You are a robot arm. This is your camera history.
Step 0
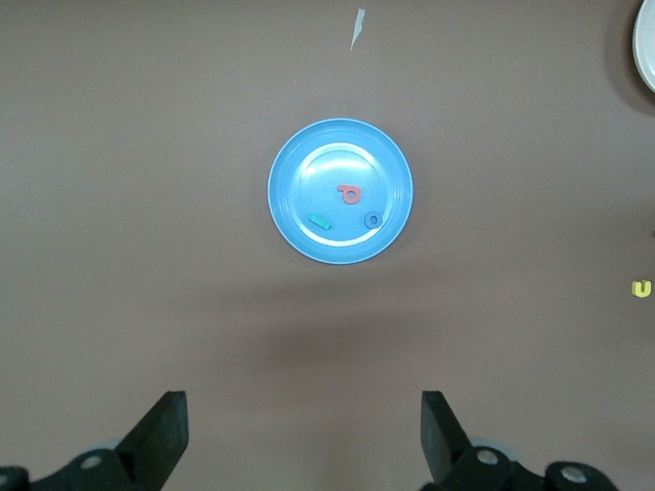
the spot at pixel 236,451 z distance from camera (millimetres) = 613
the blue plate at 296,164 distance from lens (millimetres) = 547
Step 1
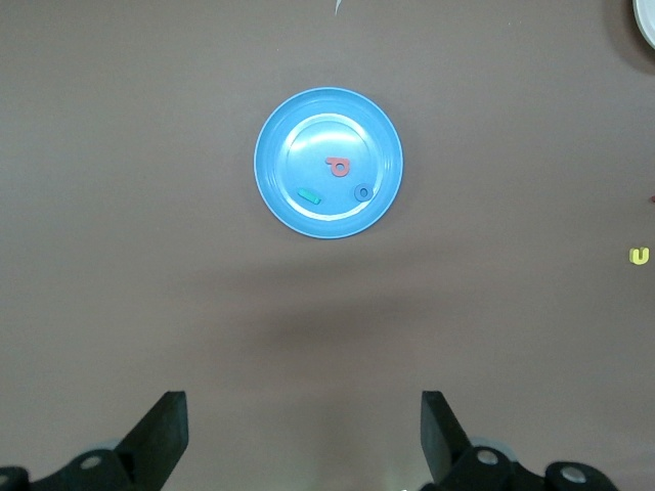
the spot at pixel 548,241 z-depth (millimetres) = 576
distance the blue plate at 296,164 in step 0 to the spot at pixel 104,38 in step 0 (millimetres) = 305
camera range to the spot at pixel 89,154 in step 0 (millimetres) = 546
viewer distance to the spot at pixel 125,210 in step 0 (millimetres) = 558
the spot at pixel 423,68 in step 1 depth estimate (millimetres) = 528
